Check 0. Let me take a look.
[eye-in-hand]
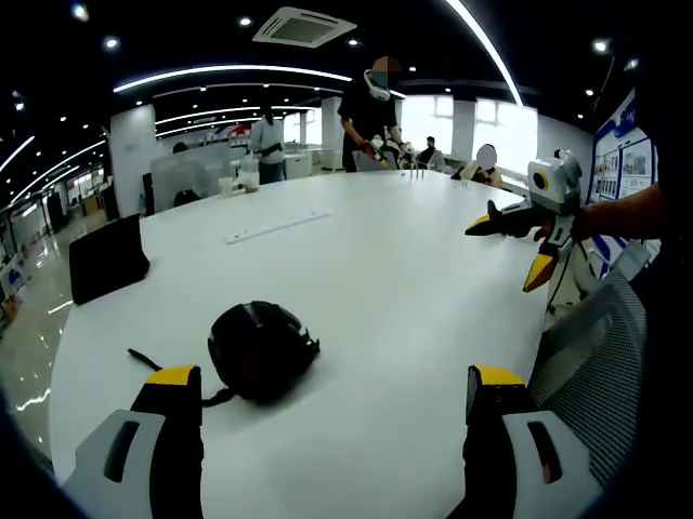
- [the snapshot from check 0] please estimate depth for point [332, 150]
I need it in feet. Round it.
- 18 feet.
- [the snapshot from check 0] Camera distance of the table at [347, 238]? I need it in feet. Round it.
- 2 feet.
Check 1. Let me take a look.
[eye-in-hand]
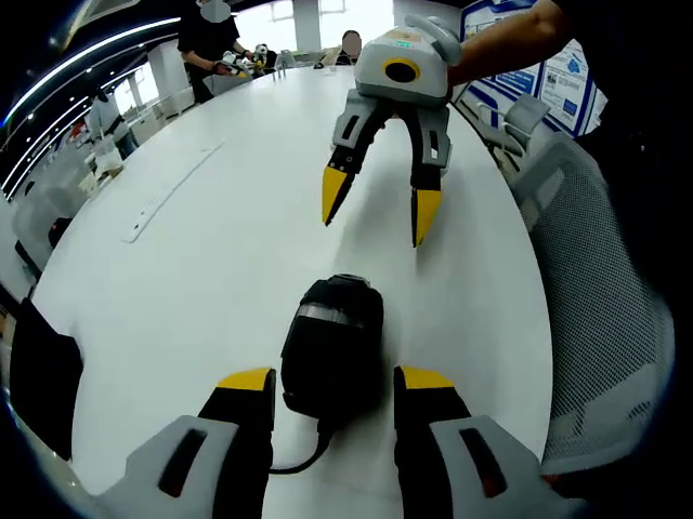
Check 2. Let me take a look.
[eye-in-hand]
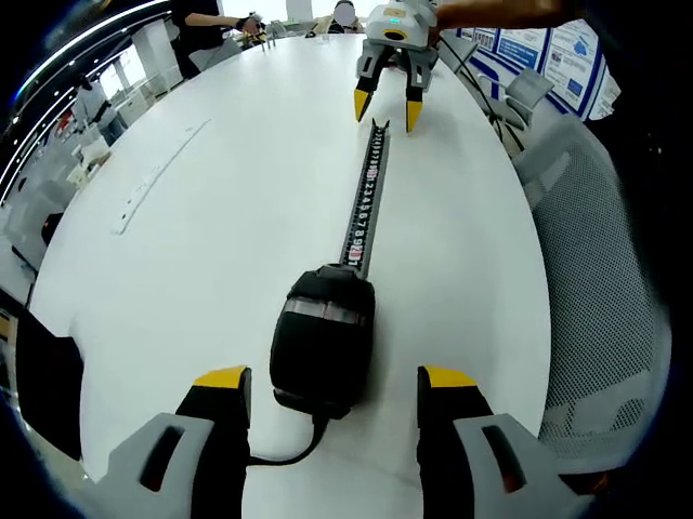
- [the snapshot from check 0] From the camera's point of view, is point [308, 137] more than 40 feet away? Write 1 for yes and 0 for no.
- 0
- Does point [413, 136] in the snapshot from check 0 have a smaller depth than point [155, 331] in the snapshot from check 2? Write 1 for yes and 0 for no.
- 0
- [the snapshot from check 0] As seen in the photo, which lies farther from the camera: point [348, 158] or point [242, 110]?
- Point [242, 110].
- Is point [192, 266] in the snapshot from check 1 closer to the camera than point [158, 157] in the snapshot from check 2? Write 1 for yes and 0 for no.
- 1
